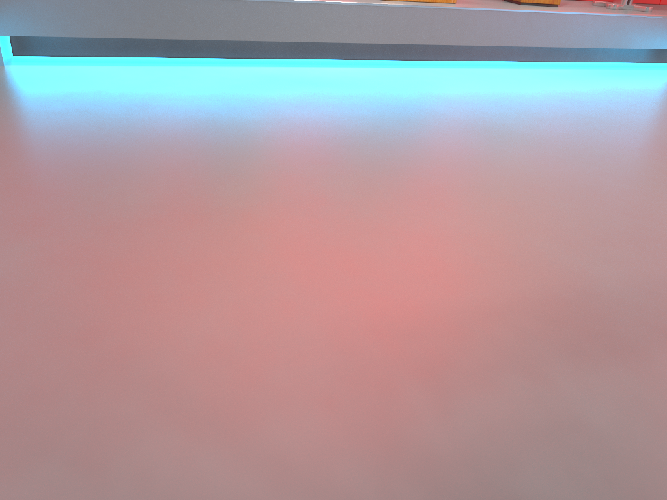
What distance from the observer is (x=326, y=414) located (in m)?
0.62

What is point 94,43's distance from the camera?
2243mm

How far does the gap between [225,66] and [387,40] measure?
2.21ft

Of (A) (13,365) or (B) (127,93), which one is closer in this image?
(A) (13,365)

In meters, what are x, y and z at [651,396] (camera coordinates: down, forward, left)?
(0.17, 0.68, -0.37)

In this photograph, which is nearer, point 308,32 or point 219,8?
point 219,8

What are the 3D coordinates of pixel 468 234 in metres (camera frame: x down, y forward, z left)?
(-0.03, 1.04, -0.24)

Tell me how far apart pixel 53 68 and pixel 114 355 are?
1.71 meters

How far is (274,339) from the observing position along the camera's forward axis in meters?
0.73

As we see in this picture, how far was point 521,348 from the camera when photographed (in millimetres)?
744

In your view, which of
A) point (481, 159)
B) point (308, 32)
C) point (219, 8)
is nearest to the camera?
point (481, 159)

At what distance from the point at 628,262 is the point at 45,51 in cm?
216

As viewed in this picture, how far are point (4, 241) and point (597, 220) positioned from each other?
1060 millimetres

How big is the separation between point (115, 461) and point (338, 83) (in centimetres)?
178

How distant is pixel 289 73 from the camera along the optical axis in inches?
87.5

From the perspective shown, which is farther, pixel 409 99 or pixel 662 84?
pixel 662 84

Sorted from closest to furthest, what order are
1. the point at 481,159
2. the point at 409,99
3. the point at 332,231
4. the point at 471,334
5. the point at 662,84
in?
1. the point at 471,334
2. the point at 332,231
3. the point at 481,159
4. the point at 409,99
5. the point at 662,84

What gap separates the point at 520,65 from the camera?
274 cm

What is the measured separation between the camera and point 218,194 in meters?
1.12

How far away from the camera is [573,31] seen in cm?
264

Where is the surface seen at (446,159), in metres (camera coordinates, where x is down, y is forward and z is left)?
(-0.22, 1.41, -0.28)

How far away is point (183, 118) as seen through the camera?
158 centimetres

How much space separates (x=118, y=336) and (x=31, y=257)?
0.26 m
